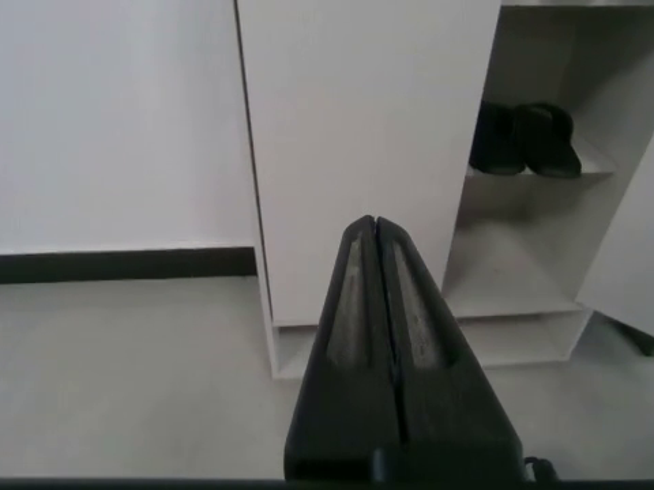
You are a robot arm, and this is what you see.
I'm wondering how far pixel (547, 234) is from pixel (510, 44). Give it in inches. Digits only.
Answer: 10.9
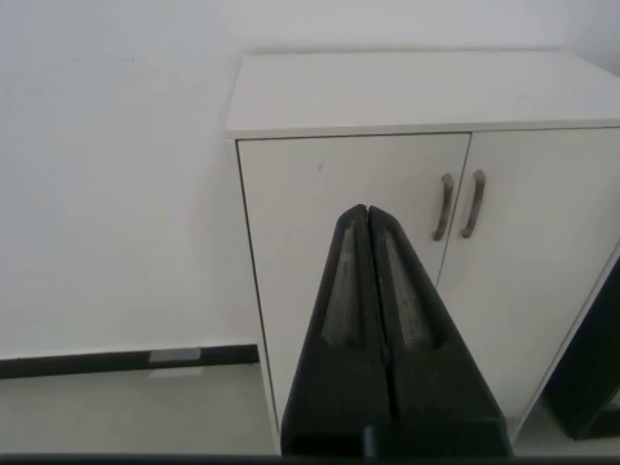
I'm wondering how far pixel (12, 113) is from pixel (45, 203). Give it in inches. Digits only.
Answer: 5.5
